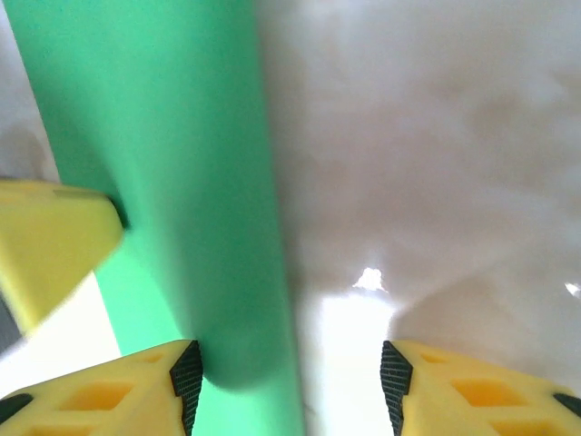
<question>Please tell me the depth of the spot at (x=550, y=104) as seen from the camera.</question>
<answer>About 65 millimeters</answer>
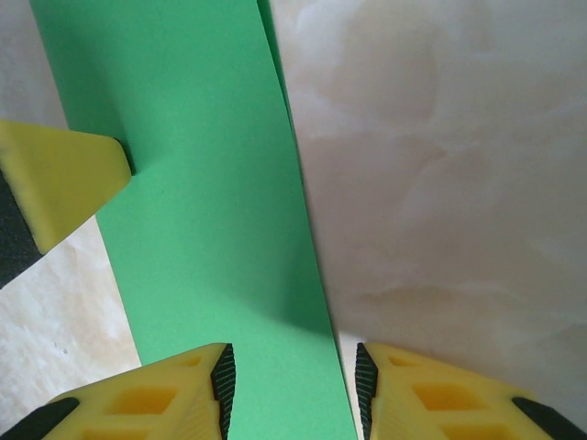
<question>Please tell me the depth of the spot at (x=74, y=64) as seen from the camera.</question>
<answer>About 124 millimeters</answer>
